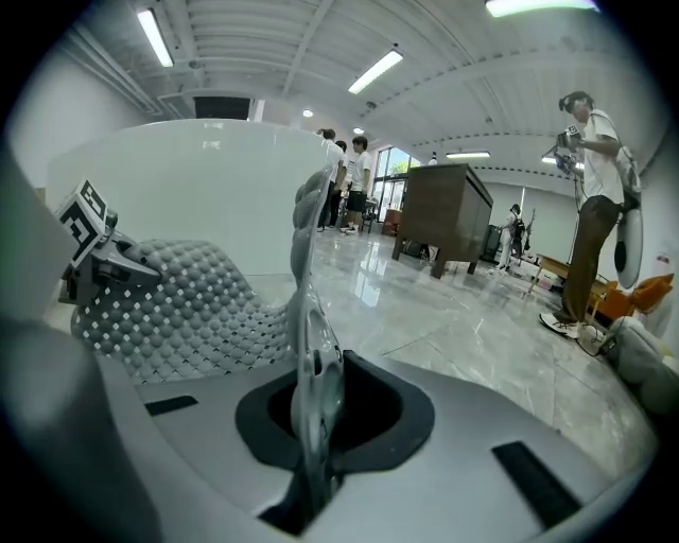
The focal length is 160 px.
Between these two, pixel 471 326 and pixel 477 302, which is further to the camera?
pixel 477 302

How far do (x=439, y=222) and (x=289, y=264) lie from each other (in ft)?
3.086

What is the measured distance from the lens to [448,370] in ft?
0.898

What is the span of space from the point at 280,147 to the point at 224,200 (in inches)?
10.35

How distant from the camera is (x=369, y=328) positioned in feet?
1.295

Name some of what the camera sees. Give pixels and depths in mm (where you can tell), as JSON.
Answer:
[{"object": "standing person", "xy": [594, 202]}, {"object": "dark cabinet", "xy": [446, 217], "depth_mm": 876}]

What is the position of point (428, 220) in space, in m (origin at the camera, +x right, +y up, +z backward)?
(0.598, 0.357, -0.989)

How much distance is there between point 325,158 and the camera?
0.551 m

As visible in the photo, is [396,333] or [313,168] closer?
[396,333]

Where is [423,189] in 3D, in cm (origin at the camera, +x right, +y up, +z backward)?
(58.8, 58.4, -98.4)

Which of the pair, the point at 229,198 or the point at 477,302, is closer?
the point at 229,198

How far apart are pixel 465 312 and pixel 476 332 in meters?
0.146

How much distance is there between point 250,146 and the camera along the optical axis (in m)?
0.411

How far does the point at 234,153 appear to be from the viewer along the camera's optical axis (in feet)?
1.304

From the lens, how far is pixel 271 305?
41.5cm

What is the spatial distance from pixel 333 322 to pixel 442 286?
2.352ft

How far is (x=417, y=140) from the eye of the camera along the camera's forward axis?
11.375 feet

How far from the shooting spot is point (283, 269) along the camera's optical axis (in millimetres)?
636
